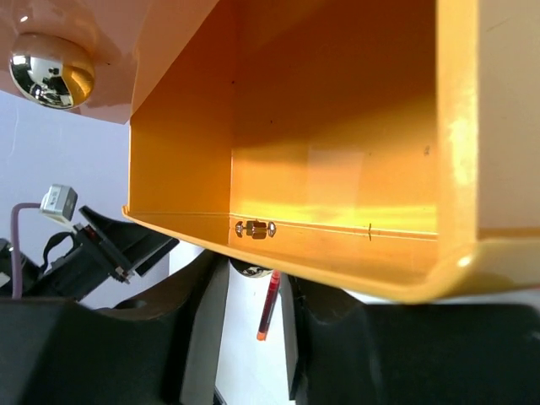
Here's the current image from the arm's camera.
By how much should the gripper move forward to bring its tips level with the red pen (centimetres)? Answer: Looks like 5.0 cm.
